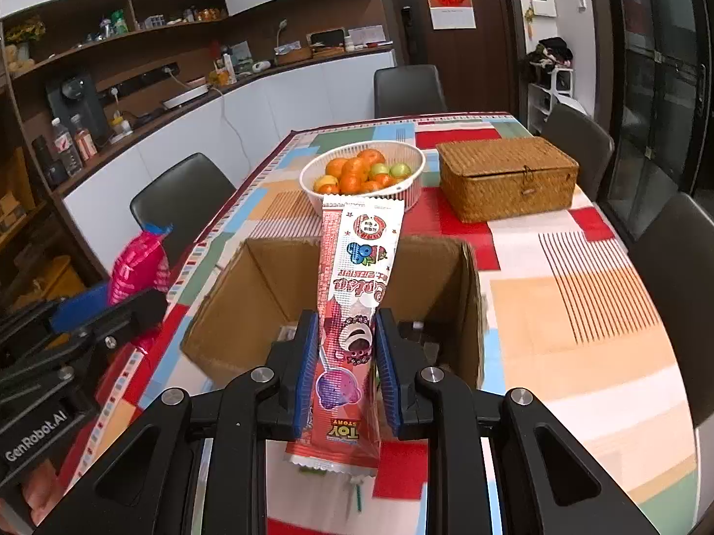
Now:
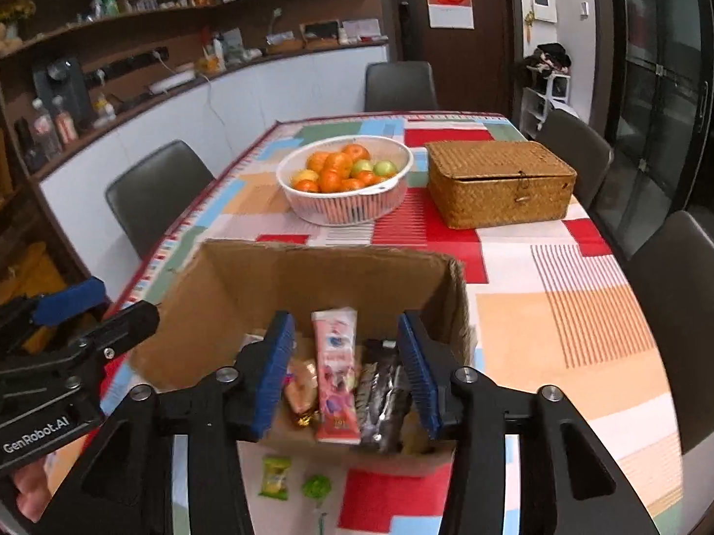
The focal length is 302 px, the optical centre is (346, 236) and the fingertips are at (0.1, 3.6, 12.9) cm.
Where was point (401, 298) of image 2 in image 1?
[422, 283]
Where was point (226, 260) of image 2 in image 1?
[265, 258]
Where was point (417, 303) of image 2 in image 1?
[436, 288]
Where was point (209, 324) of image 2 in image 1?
[250, 317]
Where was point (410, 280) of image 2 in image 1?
[430, 266]
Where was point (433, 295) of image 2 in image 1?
[449, 281]
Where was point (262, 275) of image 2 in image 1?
[299, 270]
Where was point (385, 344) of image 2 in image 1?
[414, 325]
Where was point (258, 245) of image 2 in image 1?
[295, 241]
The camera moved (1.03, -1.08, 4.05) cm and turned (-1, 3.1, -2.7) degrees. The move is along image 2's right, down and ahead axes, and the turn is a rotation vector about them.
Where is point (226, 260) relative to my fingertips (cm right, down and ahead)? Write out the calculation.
In image 1: (265, 258)
Lens distortion: too large to triangulate
Depth ≈ 27.8 cm
Right of the camera ≈ -11.7 cm
Down from the camera ≈ 2.4 cm
Offset = (right, down, depth) − fingertips = (-11.7, 2.4, 27.8) − (0.1, 3.6, 12.9) = (-11.8, -1.2, 14.9) cm
If I closed now, would that point be between the fingertips? no
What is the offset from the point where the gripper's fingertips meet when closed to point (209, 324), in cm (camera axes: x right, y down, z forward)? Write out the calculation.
In image 1: (250, 317)
Lens distortion: too large to triangulate
Depth ≈ 27.2 cm
Right of the camera ≈ -13.8 cm
Down from the camera ≈ 8.9 cm
Offset = (right, down, depth) − fingertips = (-13.8, 8.9, 27.2) − (0.1, 3.6, 12.9) = (-13.9, 5.3, 14.3) cm
If I closed now, would that point be between the fingertips? no
